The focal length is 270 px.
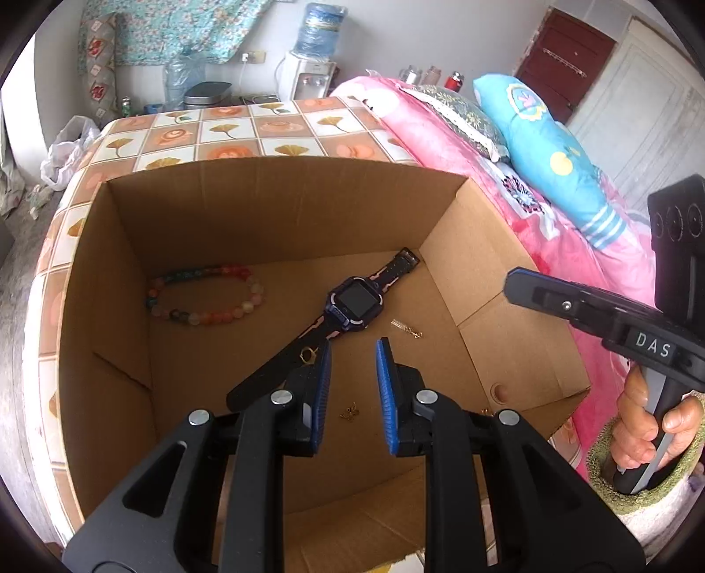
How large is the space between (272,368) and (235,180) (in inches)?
5.39

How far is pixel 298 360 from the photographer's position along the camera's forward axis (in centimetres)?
19.9

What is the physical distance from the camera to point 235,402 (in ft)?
0.547

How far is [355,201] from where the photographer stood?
0.708 feet

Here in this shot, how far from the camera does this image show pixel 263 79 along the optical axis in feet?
4.457

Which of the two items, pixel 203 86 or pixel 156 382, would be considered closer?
pixel 156 382

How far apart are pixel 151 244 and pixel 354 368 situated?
0.631 feet

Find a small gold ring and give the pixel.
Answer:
(307,354)

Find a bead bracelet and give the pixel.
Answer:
[205,300]

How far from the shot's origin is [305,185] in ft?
0.608

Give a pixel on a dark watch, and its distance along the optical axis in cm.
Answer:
(353, 304), 22.9 cm

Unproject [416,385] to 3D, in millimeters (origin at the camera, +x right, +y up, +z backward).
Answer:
(21, -37, -88)

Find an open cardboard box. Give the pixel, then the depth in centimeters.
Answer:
[282, 207], 19.5 centimeters

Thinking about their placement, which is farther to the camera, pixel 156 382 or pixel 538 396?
pixel 538 396

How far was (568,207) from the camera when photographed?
18.33 inches

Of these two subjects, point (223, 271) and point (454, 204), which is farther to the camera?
point (454, 204)

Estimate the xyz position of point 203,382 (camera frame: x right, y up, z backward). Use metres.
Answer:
(-0.112, -0.076, -0.168)

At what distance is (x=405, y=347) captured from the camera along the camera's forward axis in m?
0.237

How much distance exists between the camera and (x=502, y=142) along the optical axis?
1.657 feet

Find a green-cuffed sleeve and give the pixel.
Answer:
[601, 457]

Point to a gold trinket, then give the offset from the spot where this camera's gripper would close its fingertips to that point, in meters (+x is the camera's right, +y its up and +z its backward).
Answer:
(349, 413), offset (-0.004, -0.067, -0.060)

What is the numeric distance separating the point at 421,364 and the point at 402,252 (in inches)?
4.85

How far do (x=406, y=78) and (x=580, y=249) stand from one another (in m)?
1.001
